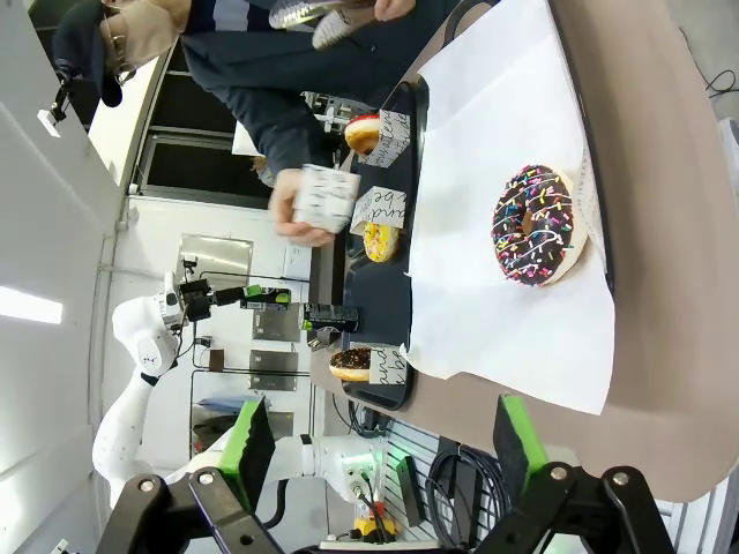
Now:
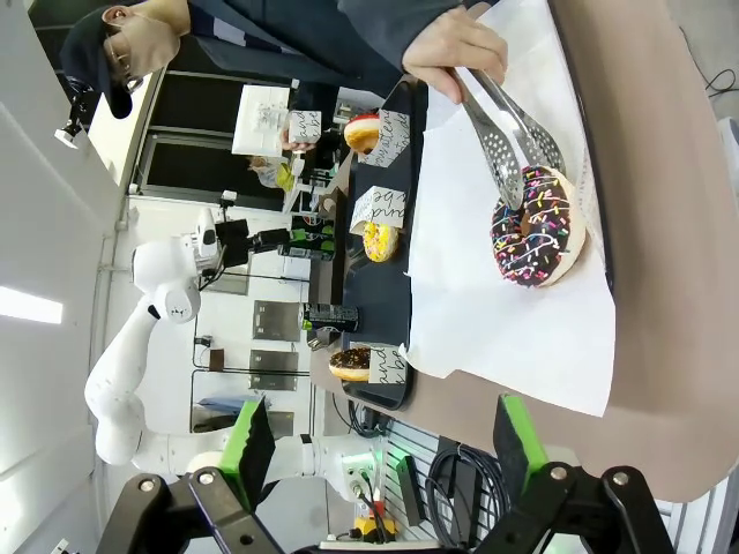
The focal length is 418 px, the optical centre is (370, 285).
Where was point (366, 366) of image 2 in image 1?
[366, 366]
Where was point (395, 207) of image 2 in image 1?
[395, 207]
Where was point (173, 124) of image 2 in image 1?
[173, 124]
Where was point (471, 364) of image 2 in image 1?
[473, 365]
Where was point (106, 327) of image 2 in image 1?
[106, 325]
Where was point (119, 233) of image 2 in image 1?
[119, 233]
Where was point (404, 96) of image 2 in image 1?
[405, 96]
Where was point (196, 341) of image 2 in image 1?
[196, 341]
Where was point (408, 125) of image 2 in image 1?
[408, 125]
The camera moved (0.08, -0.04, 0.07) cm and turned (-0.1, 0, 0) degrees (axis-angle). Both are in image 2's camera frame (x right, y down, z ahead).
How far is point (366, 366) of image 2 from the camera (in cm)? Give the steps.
In image 1: (366, 366)
Lens distortion: small
Corrected for the turn = (366, 366) rotated by (0.1, 0, 0) degrees = (366, 365)
Shift in y = 365 - 366 = -1 px, too small to triangulate
Depth by eye ≈ 62.5 cm
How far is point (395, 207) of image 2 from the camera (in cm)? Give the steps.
In image 1: (395, 207)
Lens distortion: small
Corrected for the turn = (395, 207) rotated by (0.1, 0, 0) degrees = (395, 206)
Shift in y = 206 - 207 = -1 px, too small to triangulate
Depth by eye ≈ 63.2 cm
